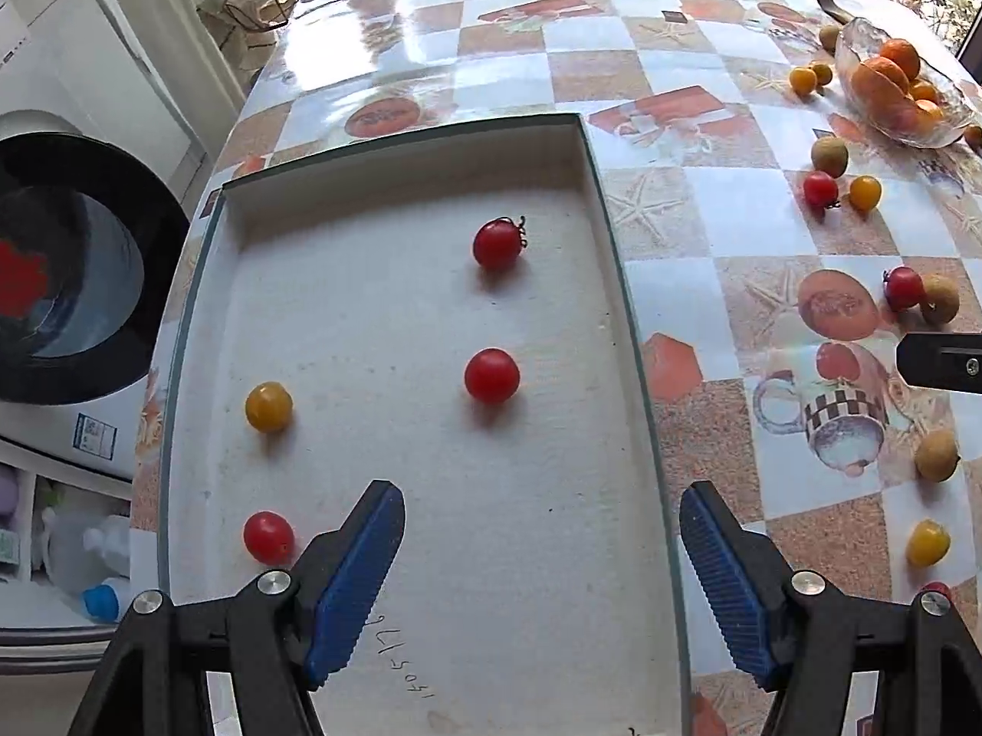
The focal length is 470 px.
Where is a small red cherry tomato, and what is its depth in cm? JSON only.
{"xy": [500, 241], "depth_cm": 20.7}
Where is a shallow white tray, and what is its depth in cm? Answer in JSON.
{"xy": [521, 650], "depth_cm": 15.9}
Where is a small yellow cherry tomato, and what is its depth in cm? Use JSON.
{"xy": [866, 190], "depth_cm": 22.1}
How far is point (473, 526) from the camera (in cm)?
17.8
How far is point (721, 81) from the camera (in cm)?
27.8
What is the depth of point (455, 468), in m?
0.187
